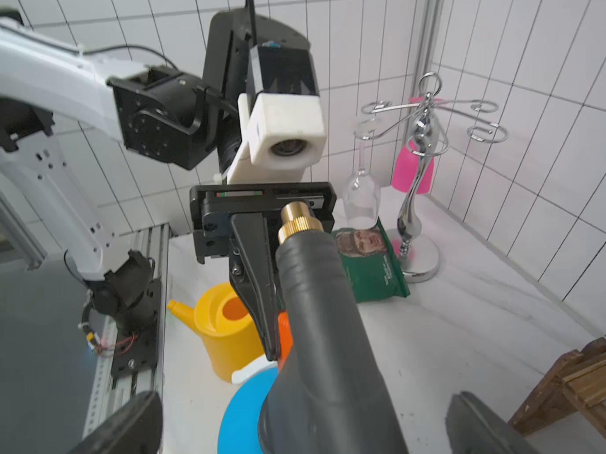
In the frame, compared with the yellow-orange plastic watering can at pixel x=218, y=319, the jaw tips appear lower.
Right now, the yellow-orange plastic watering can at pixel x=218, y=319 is 35.8 centimeters from the gripper tips.
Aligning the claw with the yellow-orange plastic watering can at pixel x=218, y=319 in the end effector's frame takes 12.7 centimeters to the left and 20.0 centimeters down.
